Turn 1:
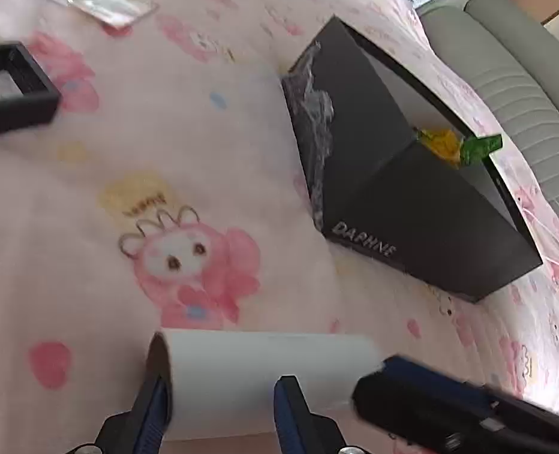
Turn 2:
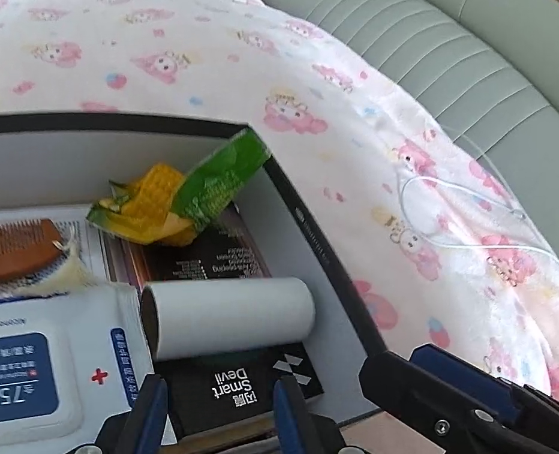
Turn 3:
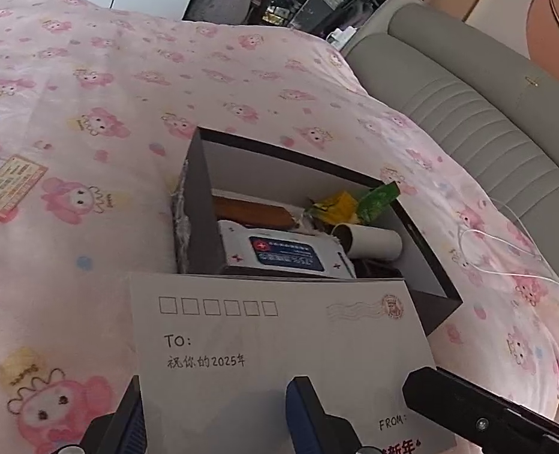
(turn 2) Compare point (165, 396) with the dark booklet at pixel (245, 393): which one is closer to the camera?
point (165, 396)

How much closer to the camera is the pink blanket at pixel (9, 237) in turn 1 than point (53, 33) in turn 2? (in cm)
34.4 cm

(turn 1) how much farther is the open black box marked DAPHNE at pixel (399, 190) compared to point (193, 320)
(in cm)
around 10.2 cm

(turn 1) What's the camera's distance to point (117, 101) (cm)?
around 20.7 cm

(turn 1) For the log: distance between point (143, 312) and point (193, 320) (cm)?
around 2.5 cm

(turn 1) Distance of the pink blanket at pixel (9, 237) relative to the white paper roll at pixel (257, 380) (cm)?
around 11.2 cm

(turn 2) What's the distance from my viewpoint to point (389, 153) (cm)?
around 51.2 cm

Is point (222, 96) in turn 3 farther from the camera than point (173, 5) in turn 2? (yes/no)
yes

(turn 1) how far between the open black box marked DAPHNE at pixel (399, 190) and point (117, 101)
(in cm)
around 20.2 cm

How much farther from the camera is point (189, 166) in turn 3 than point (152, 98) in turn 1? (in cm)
18.8 cm

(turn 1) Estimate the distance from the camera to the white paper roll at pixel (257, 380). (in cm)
around 11.3 cm

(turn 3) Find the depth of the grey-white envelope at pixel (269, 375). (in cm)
around 11.8 cm

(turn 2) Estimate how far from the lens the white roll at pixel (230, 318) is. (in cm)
around 19.8 cm

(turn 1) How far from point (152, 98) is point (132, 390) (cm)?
around 18.5 cm

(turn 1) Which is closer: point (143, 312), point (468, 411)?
point (468, 411)

